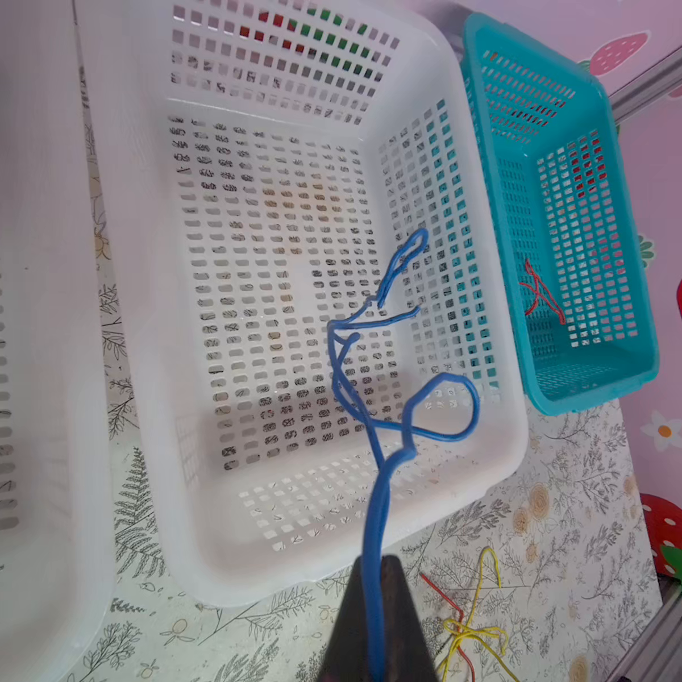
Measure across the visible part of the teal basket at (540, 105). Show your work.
Actual size ≈ 35.3 cm
Edges: (527, 37), (598, 404)
Size in the image = √((598 - 527)² + (404 - 37)²) = 374 px
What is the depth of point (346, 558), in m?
0.213
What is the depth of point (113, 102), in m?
0.181
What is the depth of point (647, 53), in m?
0.511
